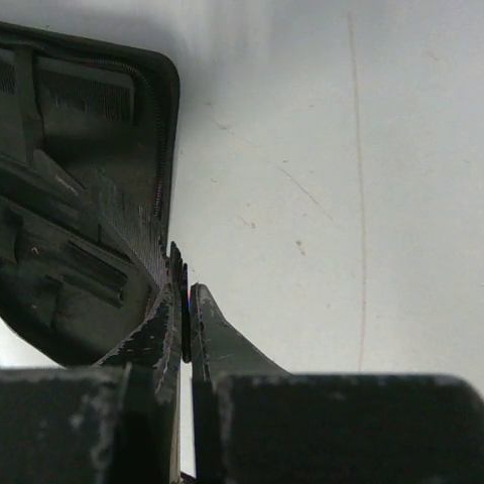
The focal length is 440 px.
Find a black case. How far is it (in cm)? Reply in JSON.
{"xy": [45, 96], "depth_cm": 25.7}
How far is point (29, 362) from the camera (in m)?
0.396
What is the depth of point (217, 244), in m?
0.239
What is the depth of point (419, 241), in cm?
18.0
